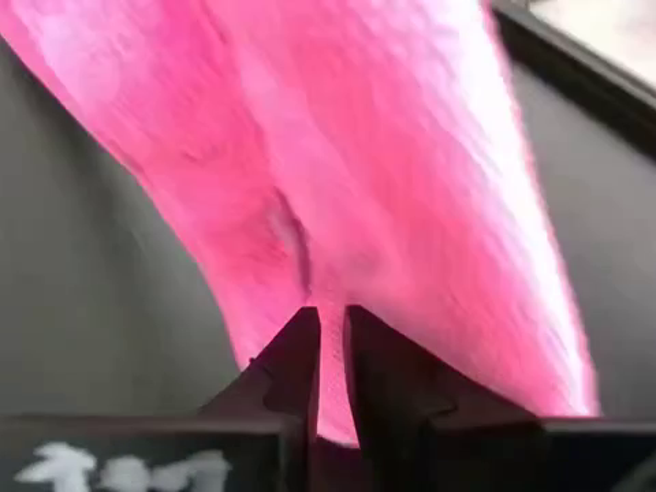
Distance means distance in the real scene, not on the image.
* **distance between the spot at pixel <581, 45> and the spot at pixel <353, 362>:** 13.8 inches
* **distance between the spot at pixel <47, 211> and the spot at pixel <364, 338>:** 9.3 inches
* **distance between the spot at pixel <8, 349> and the spot at pixel <608, 120>:** 15.5 inches
* **camera depth of the spot at pixel <353, 362>:** 3.6 inches
* **distance from camera to the spot at pixel <364, 338>:** 3.4 inches
